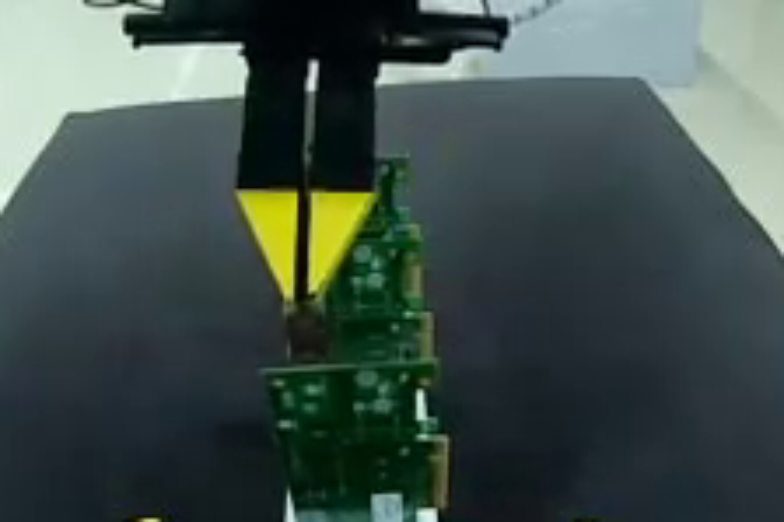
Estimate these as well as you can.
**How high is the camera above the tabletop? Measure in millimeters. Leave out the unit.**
341

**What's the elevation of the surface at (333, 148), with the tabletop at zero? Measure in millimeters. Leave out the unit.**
223

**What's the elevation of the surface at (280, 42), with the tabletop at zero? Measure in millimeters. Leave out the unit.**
251

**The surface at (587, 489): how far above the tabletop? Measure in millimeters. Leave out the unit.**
0

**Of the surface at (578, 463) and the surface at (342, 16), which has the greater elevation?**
surface at (342, 16)

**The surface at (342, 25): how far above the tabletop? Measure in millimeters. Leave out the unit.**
256

